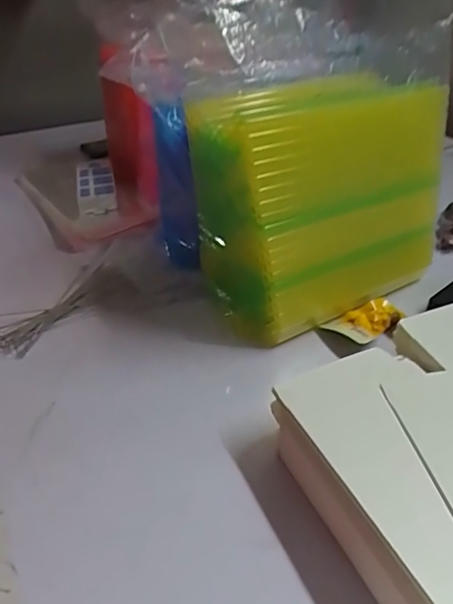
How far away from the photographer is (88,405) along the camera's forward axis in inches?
20.70

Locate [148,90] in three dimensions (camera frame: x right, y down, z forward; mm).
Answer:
(-96, -257, 606)

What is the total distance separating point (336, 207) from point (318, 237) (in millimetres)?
40

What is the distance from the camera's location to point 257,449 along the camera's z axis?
0.48 meters

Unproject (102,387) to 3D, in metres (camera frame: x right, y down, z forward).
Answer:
(-0.138, 0.095, 0.549)

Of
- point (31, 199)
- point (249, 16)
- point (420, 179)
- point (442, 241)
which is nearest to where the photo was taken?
point (249, 16)

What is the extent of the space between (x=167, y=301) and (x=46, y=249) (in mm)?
235

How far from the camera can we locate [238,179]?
1.755 feet

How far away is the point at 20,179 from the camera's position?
95.3 centimetres

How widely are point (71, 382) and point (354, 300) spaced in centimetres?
35.7

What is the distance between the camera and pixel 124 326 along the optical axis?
640 millimetres

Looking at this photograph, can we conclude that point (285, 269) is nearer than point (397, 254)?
Yes

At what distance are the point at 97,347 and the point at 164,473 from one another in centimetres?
20.4

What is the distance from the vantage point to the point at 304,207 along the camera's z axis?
543 millimetres

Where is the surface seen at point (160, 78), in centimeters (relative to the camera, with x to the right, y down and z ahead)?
(-8.5, -28.6, 63.7)

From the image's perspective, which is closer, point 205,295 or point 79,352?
point 79,352

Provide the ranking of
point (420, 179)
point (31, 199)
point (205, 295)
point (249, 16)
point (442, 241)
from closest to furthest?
point (249, 16) → point (420, 179) → point (205, 295) → point (442, 241) → point (31, 199)

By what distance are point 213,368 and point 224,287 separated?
0.380ft

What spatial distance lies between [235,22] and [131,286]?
35.6 centimetres

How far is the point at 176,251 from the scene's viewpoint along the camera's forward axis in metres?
0.72

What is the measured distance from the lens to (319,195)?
1.798 feet

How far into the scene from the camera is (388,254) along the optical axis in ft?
2.06

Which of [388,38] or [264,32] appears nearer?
[264,32]
